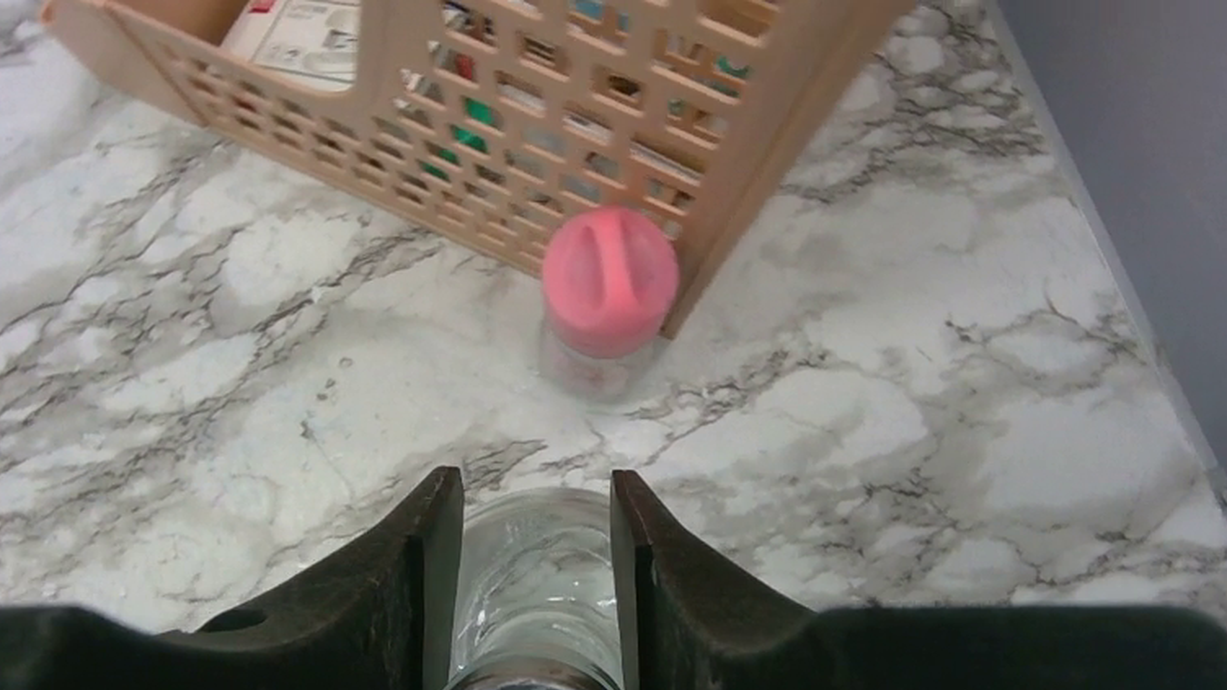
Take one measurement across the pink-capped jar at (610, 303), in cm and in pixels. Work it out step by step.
True size ≈ 3.8 cm
Opposite edges: (544, 302), (672, 305)
Apparent size = √((672 - 544)² + (305 - 302)²) = 128 px
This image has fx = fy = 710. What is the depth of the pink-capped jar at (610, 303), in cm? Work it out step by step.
Distance from the camera = focal length · true size / apparent size = 710 · 3.8 / 128 = 21.1 cm
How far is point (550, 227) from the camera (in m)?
0.28
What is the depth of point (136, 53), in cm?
29.2
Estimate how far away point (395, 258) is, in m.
0.34
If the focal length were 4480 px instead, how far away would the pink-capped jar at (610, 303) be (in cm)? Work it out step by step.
Distance from the camera = focal length · true size / apparent size = 4480 · 3.8 / 128 = 133.0 cm
